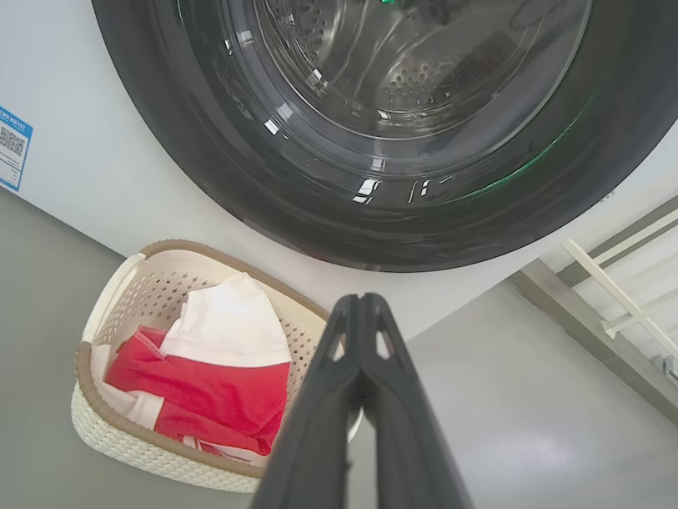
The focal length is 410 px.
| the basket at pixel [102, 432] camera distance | 39.6 cm |
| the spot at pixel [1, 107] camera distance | 45.0 cm |
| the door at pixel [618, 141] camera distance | 35.0 cm |
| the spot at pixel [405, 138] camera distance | 44.7 cm |
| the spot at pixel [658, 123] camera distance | 32.9 cm |
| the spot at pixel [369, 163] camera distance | 45.9 cm |
